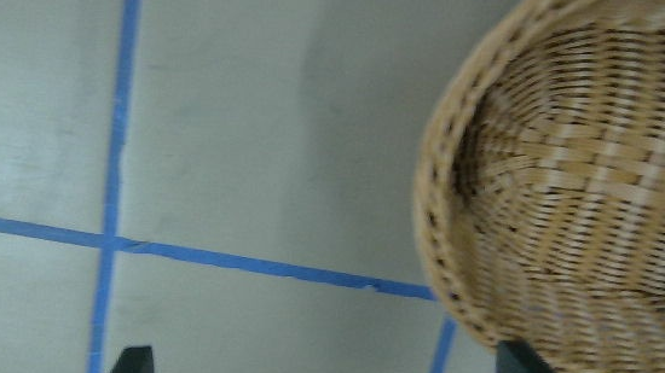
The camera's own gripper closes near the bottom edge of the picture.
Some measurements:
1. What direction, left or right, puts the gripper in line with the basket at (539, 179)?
Confirmed: right.
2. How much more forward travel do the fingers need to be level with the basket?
Approx. 19.6 cm.
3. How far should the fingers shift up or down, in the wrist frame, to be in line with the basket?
Looks like 2.1 cm up.
